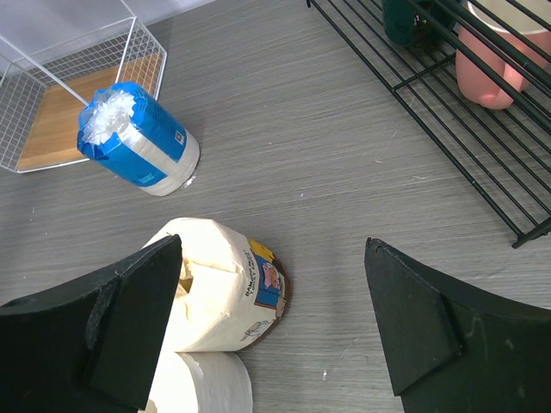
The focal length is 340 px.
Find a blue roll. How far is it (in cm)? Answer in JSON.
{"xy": [138, 142], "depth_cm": 38.9}
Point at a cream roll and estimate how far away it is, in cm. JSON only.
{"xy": [224, 287], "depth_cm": 26.6}
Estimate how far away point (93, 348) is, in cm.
8.0
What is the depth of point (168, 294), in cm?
13.3
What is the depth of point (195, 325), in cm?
26.5
